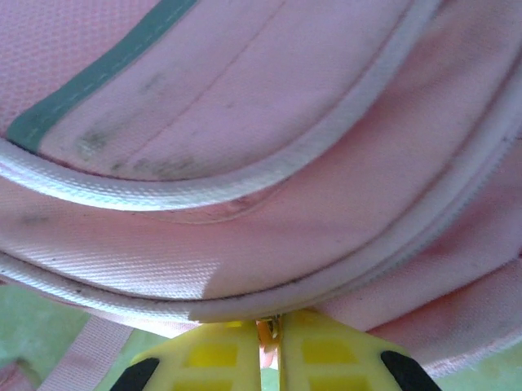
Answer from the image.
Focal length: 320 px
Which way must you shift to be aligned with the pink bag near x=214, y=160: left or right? left
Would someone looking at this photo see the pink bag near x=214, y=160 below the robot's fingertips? no
